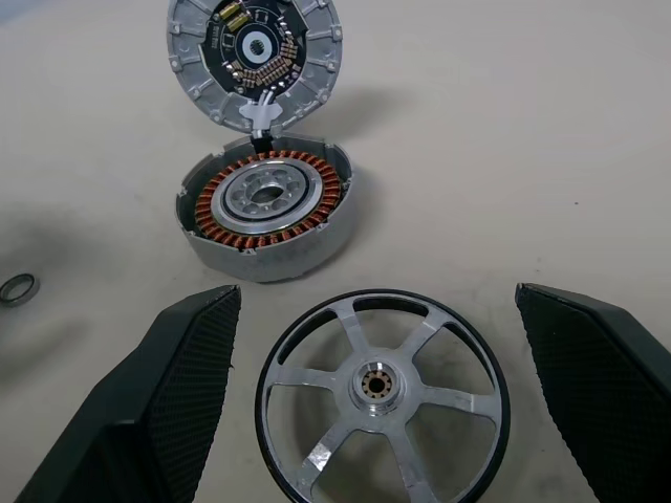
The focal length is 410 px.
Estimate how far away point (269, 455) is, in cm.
12.3
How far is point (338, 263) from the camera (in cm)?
20.0
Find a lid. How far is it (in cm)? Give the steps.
Pixel: (257, 62)
Opposite edges: (172, 68), (339, 68)
Apparent size = 339 − 172 = 167 px
Actual size ≈ 8.8 cm
Distance from the camera = focal length × actual size / apparent size = 410 × 8.8 / 167 = 21.6 cm
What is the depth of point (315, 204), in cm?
19.8
